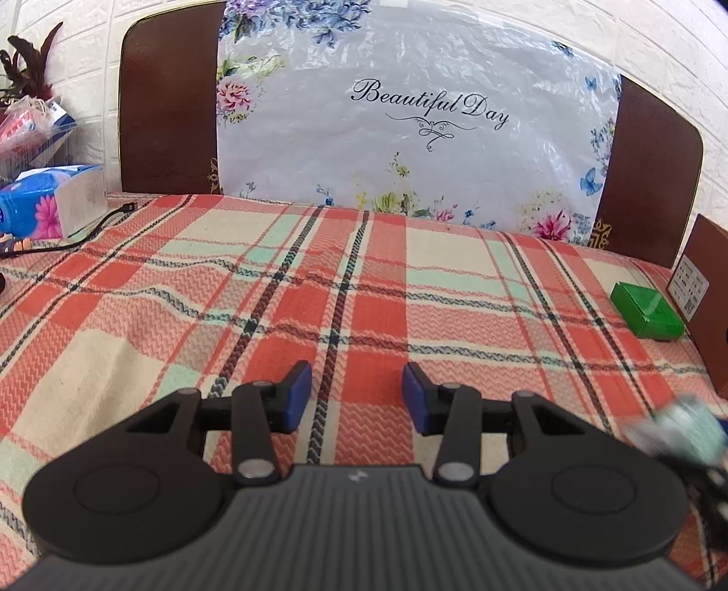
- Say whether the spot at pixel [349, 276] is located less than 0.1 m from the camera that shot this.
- No.
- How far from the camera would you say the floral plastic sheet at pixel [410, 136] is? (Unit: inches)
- 12.7 in.
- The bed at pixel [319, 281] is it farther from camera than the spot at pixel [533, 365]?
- Yes.
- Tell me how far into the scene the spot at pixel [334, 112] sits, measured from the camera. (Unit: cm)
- 31.5 cm.
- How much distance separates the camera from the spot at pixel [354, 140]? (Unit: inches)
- 13.0 in.
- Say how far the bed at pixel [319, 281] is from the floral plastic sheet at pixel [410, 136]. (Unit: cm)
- 20.4 cm.
